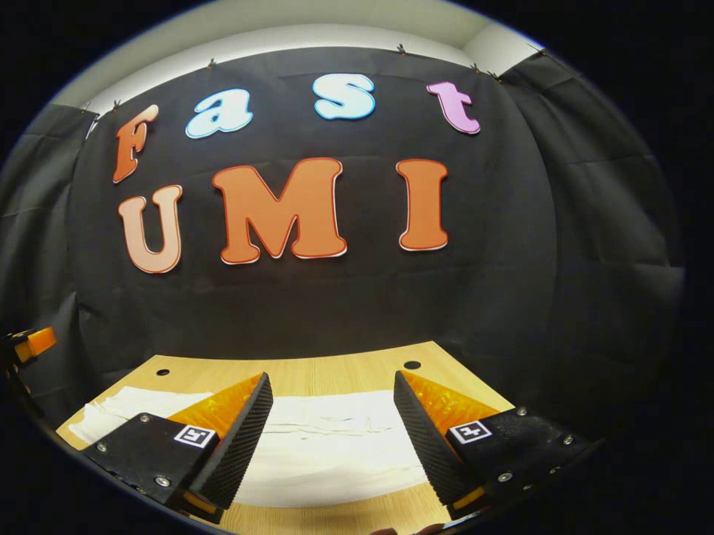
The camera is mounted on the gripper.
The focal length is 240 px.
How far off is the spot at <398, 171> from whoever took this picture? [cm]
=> 59.2 centimeters.
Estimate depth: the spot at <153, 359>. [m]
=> 0.563 meters.
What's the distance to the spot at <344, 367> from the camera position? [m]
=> 0.685 meters.
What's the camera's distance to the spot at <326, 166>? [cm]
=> 54.9 centimeters.
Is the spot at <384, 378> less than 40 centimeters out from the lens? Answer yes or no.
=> No.
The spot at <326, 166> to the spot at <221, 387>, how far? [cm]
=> 74.2 centimeters.
